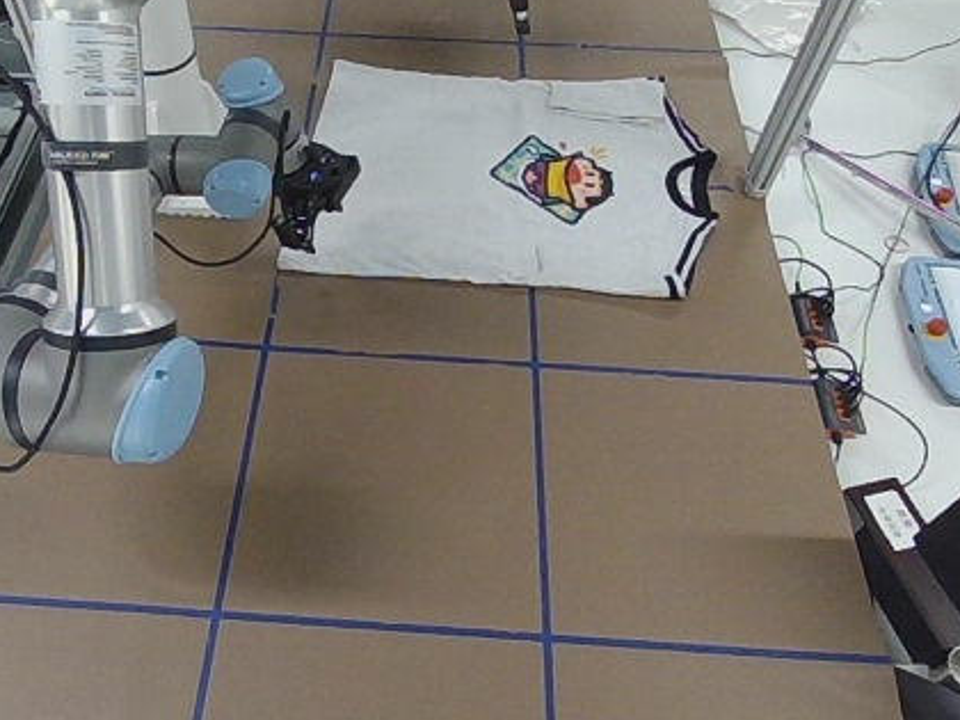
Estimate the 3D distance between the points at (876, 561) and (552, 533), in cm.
42.8
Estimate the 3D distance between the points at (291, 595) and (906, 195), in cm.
135.6
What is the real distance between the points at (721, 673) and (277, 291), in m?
0.804
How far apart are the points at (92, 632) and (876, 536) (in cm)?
101.2
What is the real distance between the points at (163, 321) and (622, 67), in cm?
124.8
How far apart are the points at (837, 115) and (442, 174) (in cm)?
89.1
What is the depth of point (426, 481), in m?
1.123
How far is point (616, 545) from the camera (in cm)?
107.3
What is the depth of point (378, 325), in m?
1.272
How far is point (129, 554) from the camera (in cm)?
106.4
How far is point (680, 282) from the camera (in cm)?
129.9
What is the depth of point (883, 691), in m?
0.967
